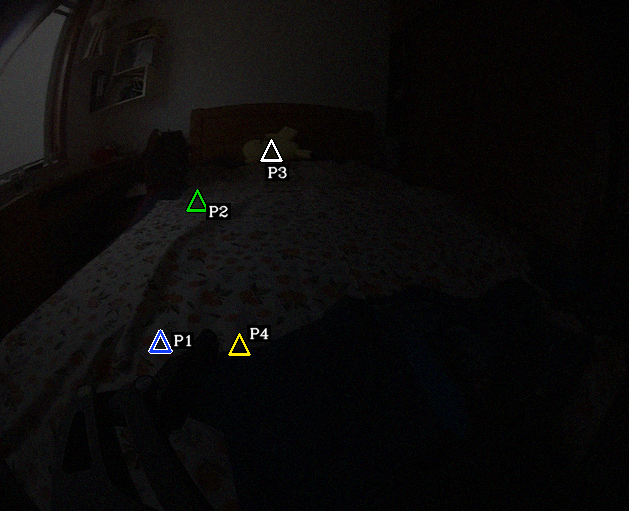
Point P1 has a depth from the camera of 10.7 inches.
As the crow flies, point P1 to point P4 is 4.6 inches.
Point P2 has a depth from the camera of 37.6 inches.
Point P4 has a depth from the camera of 11.3 inches.
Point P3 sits 59.9 inches from the camera.
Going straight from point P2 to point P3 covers 31.2 inches.
